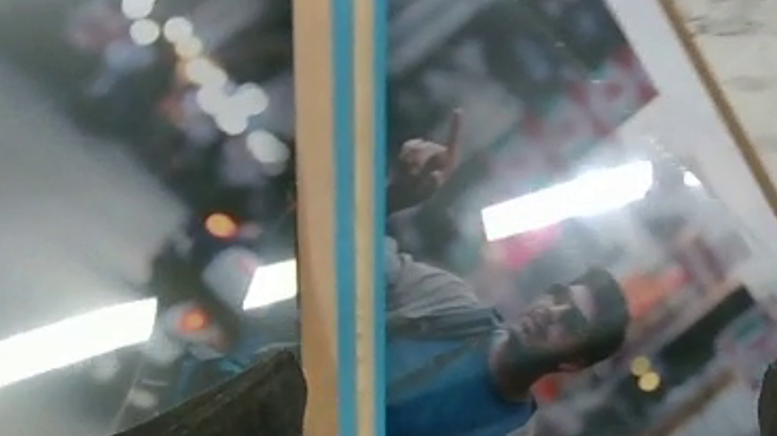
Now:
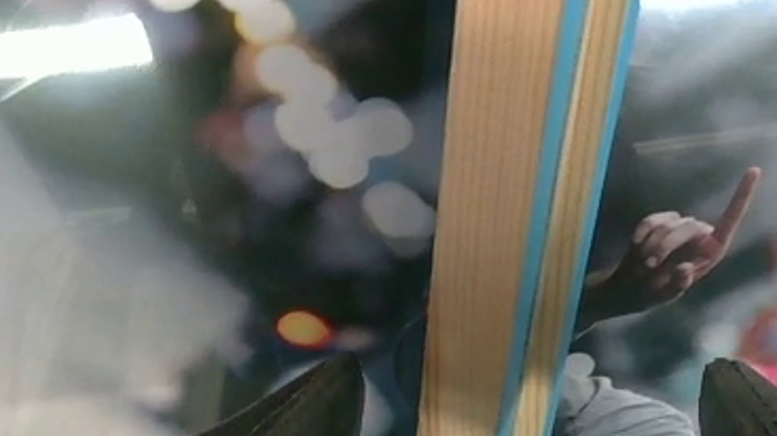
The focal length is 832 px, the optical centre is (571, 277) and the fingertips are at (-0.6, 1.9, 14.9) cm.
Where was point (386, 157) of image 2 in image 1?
[255, 115]
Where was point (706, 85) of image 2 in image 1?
[418, 64]
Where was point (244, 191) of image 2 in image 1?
[182, 139]
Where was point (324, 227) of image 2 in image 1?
[227, 158]
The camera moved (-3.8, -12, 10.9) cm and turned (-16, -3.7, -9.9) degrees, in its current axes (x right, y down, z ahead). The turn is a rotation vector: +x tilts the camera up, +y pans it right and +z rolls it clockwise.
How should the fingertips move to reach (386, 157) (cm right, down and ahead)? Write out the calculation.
Same point in image 1: (255, 115)
Lens distortion: small
Corrected for the turn = (255, 115) rotated by (16, 3.7, 9.9) degrees = (340, -194)
Shift in y = -194 - 157 = -351 px
Pixels from centre = -194 - 277 = -471 px
Depth = (focal length * move down - pixels from centre * move ahead) / shift = (832 * (-12) - (-471) * 10.9) / (-351) = (-9984 - (-5133.9)) / (-351) = -4850.1 / (-351) = 13.8 cm
Right of the camera = (x - centre x) * depth / focal length = (386 - 571) * 13.8 / 832 = -3.1 cm
Down from the camera = (y - centre y) * depth / focal length = (157 - 277) * 13.8 / 832 = -2.0 cm
Offset = (right, down, depth) - fingertips = (-3.1, -2.0, 13.8) - (-0.6, 1.9, 14.9) = (-2.5, -3.9, -1.1) cm
If I closed now, would that point be between the fingertips? no
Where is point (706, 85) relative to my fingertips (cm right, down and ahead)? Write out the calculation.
Same point in image 1: (418, 64)
Lens distortion: small
Corrected for the turn = (418, 64) rotated by (16, 3.7, 9.9) degrees = (522, -228)
Shift in y = -228 - 85 = -313 px
Pixels from centre = -228 - 277 = -505 px
Depth = (focal length * move down - pixels from centre * move ahead) / shift = (832 * (-12) - (-505) * 10.9) / (-313) = (-9984 - (-5504.5)) / (-313) = -4479.5 / (-313) = 14.3 cm
Right of the camera = (x - centre x) * depth / focal length = (706 - 571) * 14.3 / 832 = 2.3 cm
Down from the camera = (y - centre y) * depth / focal length = (85 - 277) * 14.3 / 832 = -3.3 cm
Offset = (right, down, depth) - fingertips = (2.3, -3.3, 14.3) - (-0.6, 1.9, 14.9) = (2.9, -5.2, -0.6) cm
If I closed now, would that point be between the fingertips? no
